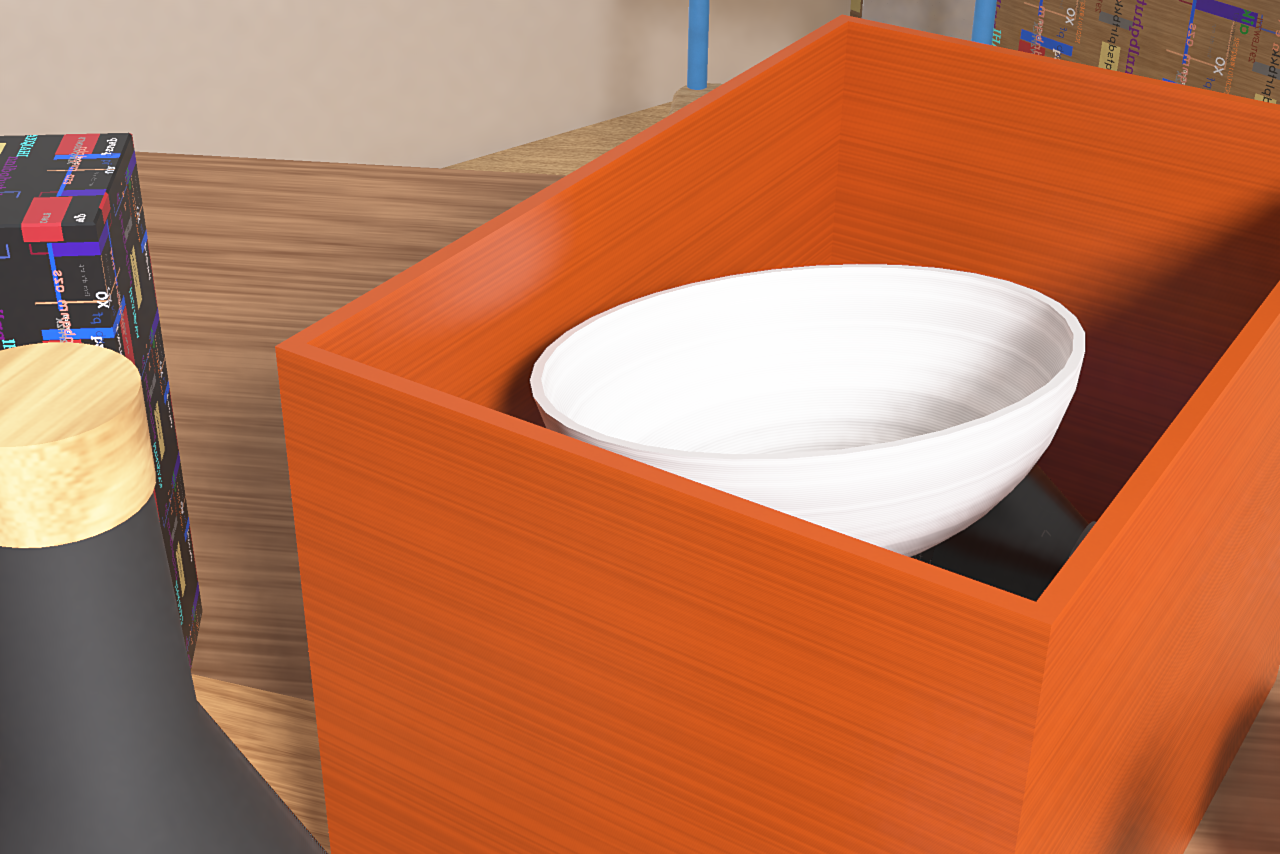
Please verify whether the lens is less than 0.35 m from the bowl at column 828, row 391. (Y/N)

N.

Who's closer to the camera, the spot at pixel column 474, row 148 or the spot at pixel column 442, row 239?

The spot at pixel column 442, row 239.

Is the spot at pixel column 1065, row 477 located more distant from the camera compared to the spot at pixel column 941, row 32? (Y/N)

N.

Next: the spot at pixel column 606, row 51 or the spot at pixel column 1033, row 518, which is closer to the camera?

The spot at pixel column 1033, row 518.

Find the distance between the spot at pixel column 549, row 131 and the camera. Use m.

Approximately 3.51 m.

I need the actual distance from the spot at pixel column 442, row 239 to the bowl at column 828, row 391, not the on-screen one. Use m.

Approximately 0.49 m.

